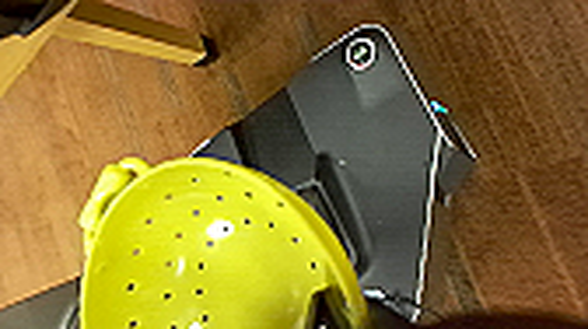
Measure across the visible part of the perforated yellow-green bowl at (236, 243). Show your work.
Real span ≈ 11.4 cm
Edge pixels: (89, 243), (337, 243)
Apparent span = 337 - 89 = 248 px
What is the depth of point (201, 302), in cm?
16.5
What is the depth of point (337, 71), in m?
0.601
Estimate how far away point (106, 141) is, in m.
1.521
